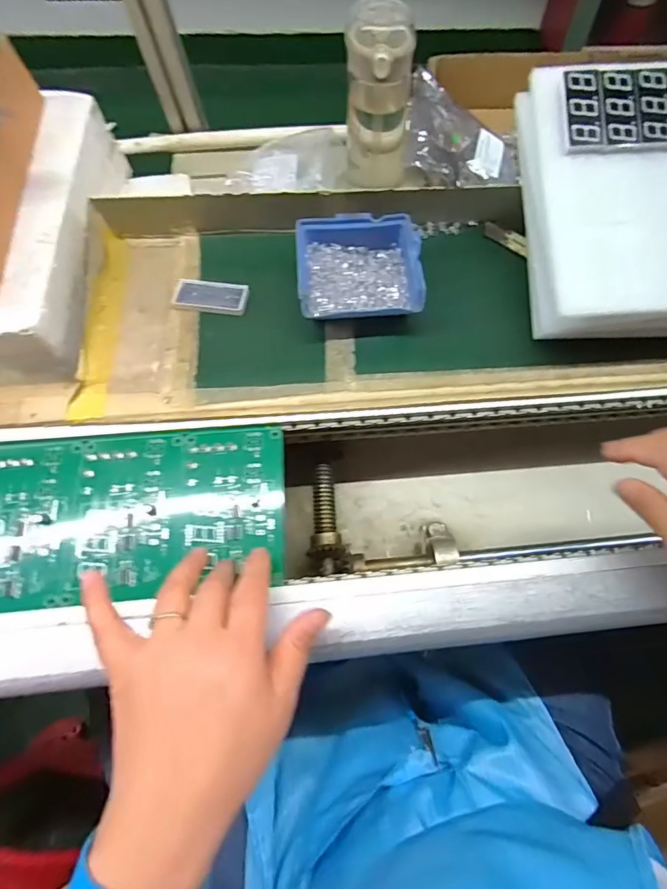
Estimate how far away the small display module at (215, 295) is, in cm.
42.0
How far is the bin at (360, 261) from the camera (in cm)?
41.3
